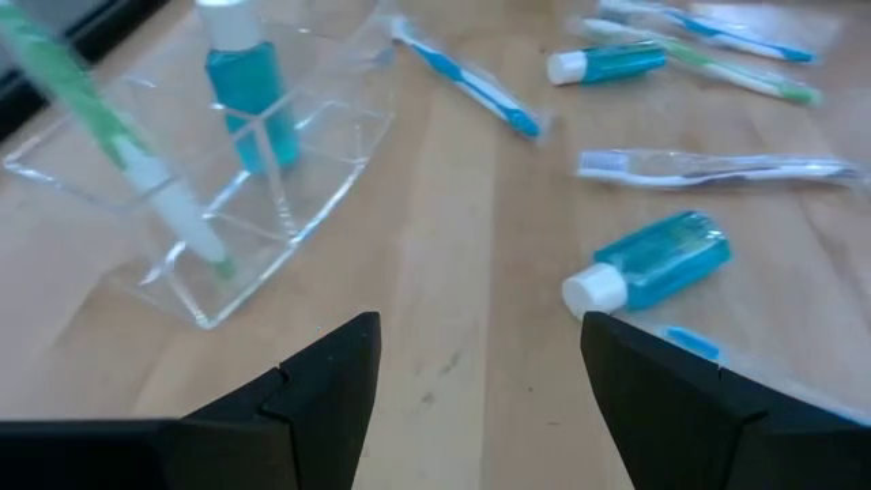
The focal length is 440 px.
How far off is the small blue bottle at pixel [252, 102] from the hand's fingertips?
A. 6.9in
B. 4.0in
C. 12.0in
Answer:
A. 6.9in
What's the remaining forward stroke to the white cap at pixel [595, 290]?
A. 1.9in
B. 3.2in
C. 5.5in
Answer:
B. 3.2in
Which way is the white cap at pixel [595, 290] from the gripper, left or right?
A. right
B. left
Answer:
A. right
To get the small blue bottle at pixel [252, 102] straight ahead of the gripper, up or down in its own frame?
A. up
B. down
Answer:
A. up
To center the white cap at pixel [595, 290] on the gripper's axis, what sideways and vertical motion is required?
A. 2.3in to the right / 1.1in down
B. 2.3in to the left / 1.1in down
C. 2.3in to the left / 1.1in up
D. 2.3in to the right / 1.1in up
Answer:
A. 2.3in to the right / 1.1in down
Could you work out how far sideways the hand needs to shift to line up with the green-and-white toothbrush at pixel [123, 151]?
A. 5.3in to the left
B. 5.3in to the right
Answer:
A. 5.3in to the left
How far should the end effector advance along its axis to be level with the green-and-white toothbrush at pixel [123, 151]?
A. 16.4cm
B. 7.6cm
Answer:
B. 7.6cm
